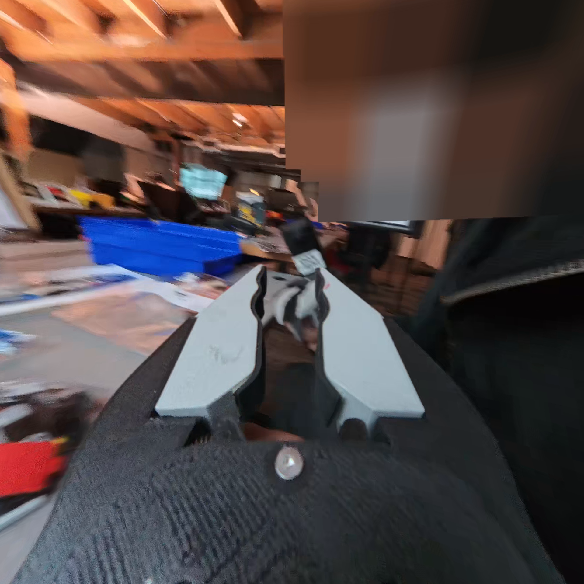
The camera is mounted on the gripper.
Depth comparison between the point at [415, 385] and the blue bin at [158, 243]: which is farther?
blue bin at [158, 243]

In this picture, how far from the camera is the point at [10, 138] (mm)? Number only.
4750

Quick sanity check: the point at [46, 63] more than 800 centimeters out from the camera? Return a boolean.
False

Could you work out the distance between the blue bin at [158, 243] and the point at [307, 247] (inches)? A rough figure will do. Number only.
14

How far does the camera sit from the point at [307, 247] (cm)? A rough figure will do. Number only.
35

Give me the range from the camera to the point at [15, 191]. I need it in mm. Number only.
491

